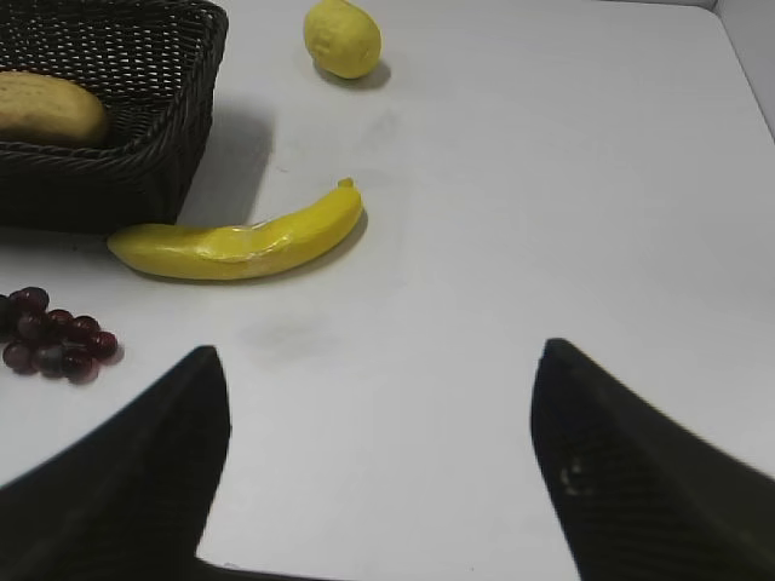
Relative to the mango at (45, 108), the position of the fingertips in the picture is lower.
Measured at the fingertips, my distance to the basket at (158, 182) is 31.0 cm.
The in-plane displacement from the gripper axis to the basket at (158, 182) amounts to 14.0 cm to the left and 3.5 cm down.
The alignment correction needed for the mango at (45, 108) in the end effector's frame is 22.9 cm to the left and 0.2 cm up.
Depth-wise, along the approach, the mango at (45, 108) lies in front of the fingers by 33.2 cm.
